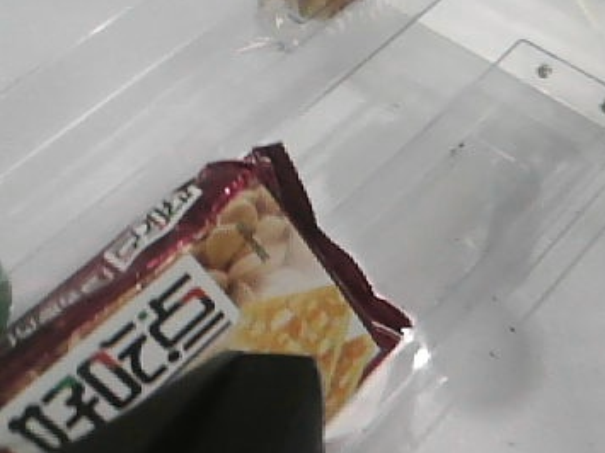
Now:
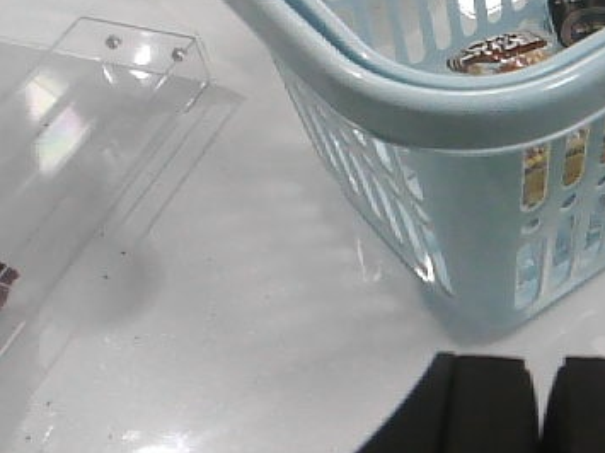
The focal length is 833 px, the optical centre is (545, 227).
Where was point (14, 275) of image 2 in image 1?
[404, 322]
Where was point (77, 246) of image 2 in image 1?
[468, 303]
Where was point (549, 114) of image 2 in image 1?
out of view
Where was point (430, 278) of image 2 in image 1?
out of view
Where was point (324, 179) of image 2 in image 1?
out of view
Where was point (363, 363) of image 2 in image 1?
out of view
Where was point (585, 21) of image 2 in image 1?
out of view
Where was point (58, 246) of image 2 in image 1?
[450, 296]
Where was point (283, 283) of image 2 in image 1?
out of view
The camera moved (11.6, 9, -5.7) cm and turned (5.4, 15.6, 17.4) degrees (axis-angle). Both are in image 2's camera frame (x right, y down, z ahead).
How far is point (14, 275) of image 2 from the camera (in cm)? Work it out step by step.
Same point in image 1: (404, 322)
Lens distortion: too large to triangulate
Estimated depth ~ 40.7 cm
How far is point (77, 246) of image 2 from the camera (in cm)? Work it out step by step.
Same point in image 1: (468, 303)
Lens distortion: small
With the camera's turn undone = (468, 303) rotated by (-5.4, -15.6, -17.4) degrees = (270, 447)
Shift in y = 447 - 246 = 201 px
Pixels from centre = 447 - 227 = 220 px
Depth = (focal length * move down - pixels from centre * move ahead) / shift = (833 * 9 - 220 * (-5.7)) / 201 = (7497 - (-1254)) / 201 = 8751 / 201 = 43.5 cm
